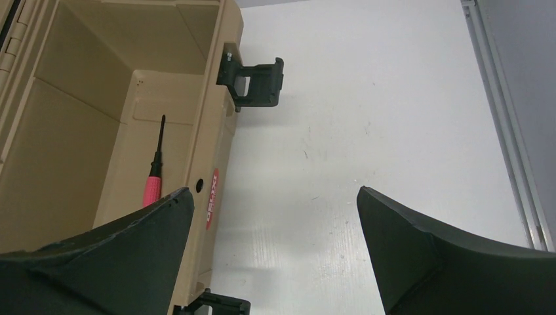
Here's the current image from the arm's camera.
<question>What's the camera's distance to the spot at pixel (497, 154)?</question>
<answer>around 41.2 cm</answer>
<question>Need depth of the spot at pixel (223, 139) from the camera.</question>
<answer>around 38.7 cm</answer>
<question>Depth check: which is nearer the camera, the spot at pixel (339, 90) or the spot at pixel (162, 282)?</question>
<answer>the spot at pixel (162, 282)</answer>
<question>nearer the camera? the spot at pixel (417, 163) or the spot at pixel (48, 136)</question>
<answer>the spot at pixel (48, 136)</answer>
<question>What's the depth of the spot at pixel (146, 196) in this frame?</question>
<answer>around 41.4 cm</answer>
